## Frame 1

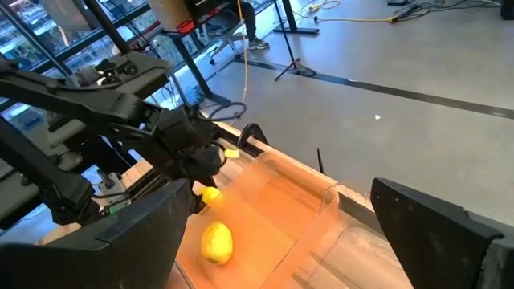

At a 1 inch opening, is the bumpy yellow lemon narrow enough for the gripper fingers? no
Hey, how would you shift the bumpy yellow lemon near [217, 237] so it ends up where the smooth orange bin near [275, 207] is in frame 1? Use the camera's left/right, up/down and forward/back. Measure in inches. right by 4.1 inches, up by 1.5 inches, forward by 2.2 inches
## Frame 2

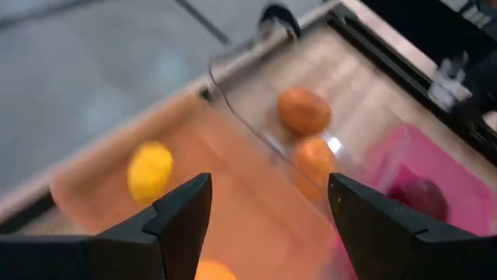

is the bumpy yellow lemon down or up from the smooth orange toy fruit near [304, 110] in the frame down
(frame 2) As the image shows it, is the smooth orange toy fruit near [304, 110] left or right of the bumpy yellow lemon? right
